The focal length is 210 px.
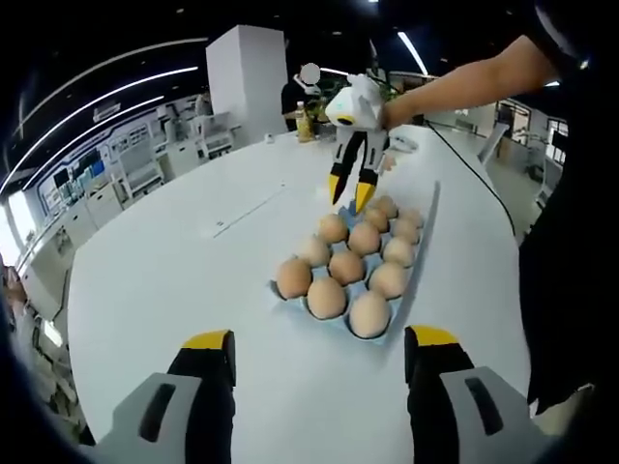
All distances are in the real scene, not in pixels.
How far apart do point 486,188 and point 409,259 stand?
508mm

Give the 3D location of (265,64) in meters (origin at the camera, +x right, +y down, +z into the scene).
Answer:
(-0.788, -2.763, 2.356)

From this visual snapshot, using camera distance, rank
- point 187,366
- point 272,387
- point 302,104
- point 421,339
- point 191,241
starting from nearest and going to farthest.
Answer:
point 187,366 → point 421,339 → point 272,387 → point 191,241 → point 302,104

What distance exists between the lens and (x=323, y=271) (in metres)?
0.23

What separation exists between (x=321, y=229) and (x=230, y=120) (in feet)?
10.14

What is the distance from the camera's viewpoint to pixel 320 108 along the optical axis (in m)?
0.76

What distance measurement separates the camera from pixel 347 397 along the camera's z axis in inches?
5.66

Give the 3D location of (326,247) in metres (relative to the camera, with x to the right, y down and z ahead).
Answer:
(0.015, 0.015, 0.256)

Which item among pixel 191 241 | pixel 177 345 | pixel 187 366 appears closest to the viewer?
pixel 187 366

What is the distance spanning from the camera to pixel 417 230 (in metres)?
0.27

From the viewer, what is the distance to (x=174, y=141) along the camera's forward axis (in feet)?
7.46

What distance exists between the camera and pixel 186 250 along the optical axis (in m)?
0.34

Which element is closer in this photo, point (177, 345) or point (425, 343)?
point (425, 343)

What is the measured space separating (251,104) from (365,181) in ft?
10.40

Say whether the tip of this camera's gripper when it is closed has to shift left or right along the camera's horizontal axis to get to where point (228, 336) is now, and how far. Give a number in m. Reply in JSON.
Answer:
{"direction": "left", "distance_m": 0.044}

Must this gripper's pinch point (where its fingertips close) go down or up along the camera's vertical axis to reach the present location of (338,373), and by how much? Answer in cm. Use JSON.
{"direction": "down", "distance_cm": 8.4}

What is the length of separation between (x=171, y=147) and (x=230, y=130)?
2.962ft

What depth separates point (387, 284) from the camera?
0.654ft

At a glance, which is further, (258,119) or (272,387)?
(258,119)

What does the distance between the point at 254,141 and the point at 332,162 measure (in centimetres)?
276.3

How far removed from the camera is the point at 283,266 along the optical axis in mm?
230

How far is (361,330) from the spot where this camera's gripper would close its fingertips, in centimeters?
7.8

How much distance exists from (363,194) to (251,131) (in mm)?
3108

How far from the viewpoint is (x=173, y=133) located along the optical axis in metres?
2.23

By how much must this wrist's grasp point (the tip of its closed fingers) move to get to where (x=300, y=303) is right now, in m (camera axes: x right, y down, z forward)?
(-0.012, 0.019, 0.080)

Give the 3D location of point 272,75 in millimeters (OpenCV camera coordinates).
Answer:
(-694, -2632, 2552)

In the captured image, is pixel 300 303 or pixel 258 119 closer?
pixel 300 303
